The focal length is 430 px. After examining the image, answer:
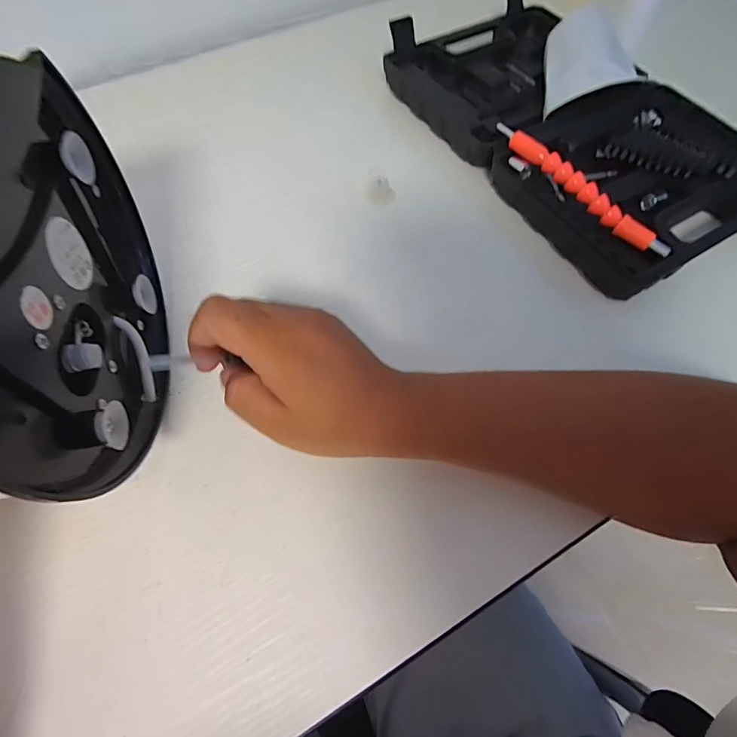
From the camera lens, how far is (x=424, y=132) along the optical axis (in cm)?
42.4

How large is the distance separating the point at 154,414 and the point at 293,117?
32.5cm

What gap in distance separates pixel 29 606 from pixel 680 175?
55.0cm

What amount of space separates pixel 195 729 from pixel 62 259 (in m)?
0.247

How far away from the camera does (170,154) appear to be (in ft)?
1.280

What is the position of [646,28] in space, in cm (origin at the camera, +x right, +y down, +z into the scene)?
(49.2, -60.2, 76.2)

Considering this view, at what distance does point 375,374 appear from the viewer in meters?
0.217

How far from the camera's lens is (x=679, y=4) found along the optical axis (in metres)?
0.695

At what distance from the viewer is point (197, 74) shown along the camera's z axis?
453 millimetres

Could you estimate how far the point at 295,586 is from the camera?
0.242 m

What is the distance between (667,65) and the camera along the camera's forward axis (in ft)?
2.449

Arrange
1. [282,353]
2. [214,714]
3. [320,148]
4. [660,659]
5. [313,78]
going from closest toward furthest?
[282,353], [214,714], [320,148], [313,78], [660,659]

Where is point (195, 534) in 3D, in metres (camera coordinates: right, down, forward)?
(-0.102, 0.098, 0.253)

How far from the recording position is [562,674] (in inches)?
15.04

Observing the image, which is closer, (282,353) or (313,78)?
(282,353)

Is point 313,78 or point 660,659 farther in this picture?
point 660,659

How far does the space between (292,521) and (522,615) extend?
28.5 cm

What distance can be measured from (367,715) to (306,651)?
1.003ft

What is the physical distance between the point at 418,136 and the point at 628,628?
0.734m

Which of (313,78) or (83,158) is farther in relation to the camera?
(313,78)

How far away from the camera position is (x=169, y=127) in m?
0.405

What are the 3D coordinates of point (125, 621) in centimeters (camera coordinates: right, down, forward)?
(-13.1, 13.6, 23.2)

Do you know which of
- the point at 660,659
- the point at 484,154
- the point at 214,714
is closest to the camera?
the point at 214,714
